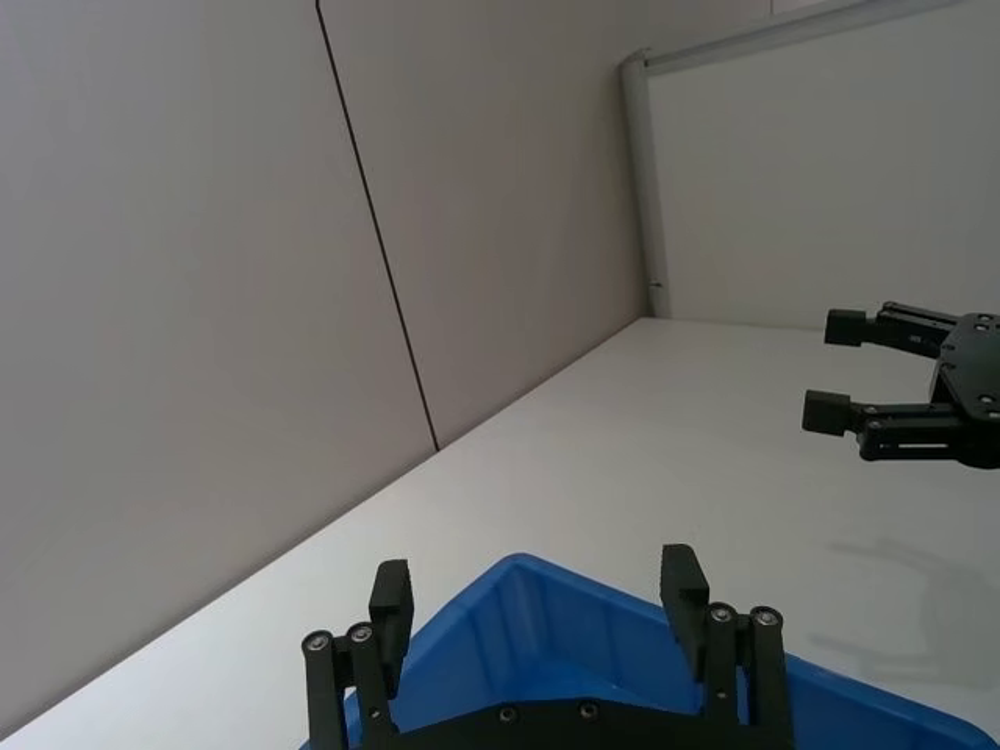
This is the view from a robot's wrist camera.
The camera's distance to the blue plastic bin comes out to 37.5 cm.
